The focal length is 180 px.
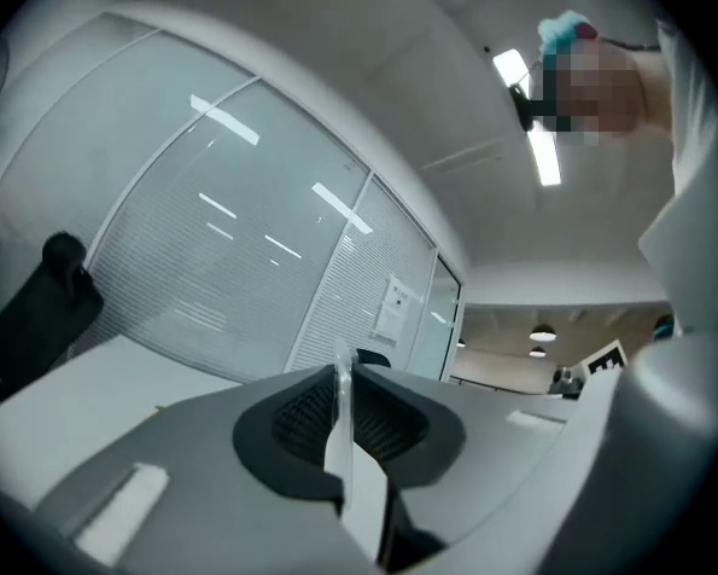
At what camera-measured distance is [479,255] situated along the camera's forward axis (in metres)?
2.629

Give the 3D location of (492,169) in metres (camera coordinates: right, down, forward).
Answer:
(1.817, -1.532, 1.861)

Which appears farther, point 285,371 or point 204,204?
point 285,371

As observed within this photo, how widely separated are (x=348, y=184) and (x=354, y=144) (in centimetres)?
42.8

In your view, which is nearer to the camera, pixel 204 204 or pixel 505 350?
pixel 204 204

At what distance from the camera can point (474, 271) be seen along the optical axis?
256.4cm

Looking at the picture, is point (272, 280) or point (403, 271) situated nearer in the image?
point (272, 280)

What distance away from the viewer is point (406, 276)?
155.4cm

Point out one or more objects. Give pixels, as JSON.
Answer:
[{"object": "clear plastic cover", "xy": [342, 420]}]

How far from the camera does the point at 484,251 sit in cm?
260.5

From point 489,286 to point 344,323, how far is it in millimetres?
2244

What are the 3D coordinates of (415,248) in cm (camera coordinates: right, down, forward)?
(54.0, -36.8, 167.0)

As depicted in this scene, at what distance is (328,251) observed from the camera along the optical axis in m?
1.066

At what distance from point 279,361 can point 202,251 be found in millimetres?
654

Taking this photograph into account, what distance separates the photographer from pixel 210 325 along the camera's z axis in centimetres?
66.5

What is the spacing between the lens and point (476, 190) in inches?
88.47

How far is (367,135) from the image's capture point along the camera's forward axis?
4.376 feet

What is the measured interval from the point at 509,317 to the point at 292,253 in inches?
227.02
